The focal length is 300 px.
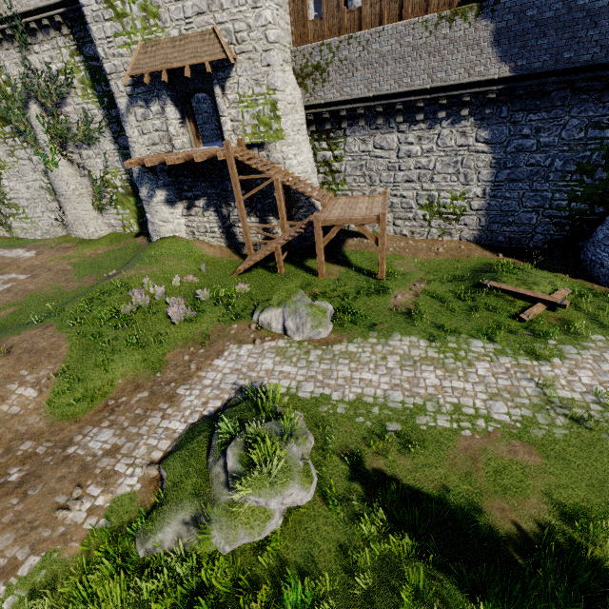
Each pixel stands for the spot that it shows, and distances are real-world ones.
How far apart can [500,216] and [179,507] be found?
18.2m

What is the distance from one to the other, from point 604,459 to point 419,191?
1398 cm

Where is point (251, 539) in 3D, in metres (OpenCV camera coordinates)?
(-1.07, 4.74, 6.15)

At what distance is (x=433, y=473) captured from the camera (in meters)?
7.26

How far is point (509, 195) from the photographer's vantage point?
15109mm

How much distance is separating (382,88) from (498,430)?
1558cm

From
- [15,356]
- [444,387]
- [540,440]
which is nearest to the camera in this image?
[540,440]

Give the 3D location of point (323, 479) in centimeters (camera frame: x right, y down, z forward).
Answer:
(45, 426, 743)

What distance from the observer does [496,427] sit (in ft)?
26.5

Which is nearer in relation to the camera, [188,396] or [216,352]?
[188,396]

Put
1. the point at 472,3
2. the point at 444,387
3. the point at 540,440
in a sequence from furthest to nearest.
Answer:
1. the point at 472,3
2. the point at 444,387
3. the point at 540,440

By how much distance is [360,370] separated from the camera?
10.3 meters

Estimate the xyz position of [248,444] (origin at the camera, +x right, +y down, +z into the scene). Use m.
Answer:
(-1.29, 3.25, 7.05)

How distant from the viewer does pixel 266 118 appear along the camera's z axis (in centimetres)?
1584

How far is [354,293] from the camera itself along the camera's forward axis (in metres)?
14.4

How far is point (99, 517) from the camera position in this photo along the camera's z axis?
714 cm

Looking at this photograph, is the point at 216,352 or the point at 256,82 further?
the point at 256,82

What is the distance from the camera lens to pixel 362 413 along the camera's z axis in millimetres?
8891

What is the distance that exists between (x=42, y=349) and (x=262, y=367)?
872 centimetres

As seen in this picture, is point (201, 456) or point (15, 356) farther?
point (15, 356)

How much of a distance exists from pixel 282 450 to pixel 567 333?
35.3 ft

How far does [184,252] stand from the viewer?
62.0 feet

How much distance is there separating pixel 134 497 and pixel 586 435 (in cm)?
1135
